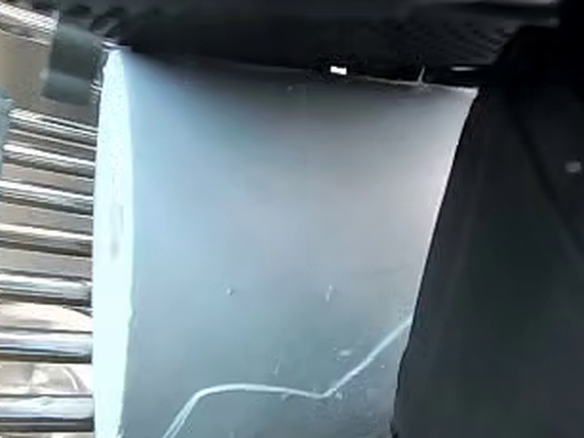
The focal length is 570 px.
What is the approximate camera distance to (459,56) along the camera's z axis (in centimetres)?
7.2

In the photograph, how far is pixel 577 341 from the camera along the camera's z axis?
0.051 meters

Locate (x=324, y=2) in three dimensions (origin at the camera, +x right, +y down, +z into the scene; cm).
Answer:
(0.3, -2.1, 5.5)

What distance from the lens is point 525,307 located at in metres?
0.054

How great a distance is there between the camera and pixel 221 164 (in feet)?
0.271

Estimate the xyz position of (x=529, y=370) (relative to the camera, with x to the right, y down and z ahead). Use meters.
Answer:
(0.023, 0.015, 0.055)

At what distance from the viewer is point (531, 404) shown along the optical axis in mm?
56

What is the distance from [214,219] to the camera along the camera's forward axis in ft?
0.270

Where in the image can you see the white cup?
[252,271]

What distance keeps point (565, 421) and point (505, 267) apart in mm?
16

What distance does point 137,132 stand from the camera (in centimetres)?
8.2

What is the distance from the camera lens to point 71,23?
71 mm
